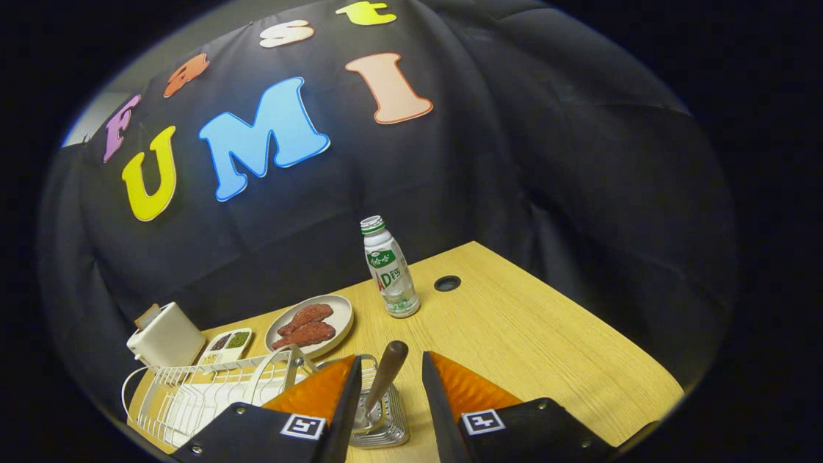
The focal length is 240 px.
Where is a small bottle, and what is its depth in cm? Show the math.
Location: (387, 264)
Endpoints: (371, 272), (405, 260)
Span in the image = √((405 - 371)² + (272 - 260)²) = 36 px
Physical span ≈ 5.6 cm
Depth = focal length × physical span / span in the image = 240 × 5.6 / 36 = 37.3 cm
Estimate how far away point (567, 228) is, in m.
0.50
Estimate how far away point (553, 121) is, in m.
0.37
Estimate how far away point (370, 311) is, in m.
0.45
